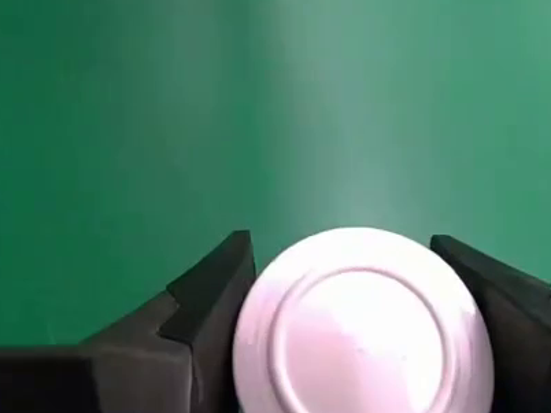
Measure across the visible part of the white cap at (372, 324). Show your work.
Real size ~ 4.3 cm
Opposite edges: (237, 324), (483, 324)
Size in pixels = 483 - 237 = 246 px
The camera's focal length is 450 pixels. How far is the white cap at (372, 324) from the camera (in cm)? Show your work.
Depth = focal length * real size / size in pixels = 450 * 4.3 / 246 = 7.9 cm
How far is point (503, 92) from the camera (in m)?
0.239
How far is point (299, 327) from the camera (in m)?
0.079
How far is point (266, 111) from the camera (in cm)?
22.7
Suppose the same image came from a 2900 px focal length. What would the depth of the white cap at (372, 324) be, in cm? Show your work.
Depth = focal length * real size / size in pixels = 2900 * 4.3 / 246 = 50.7 cm
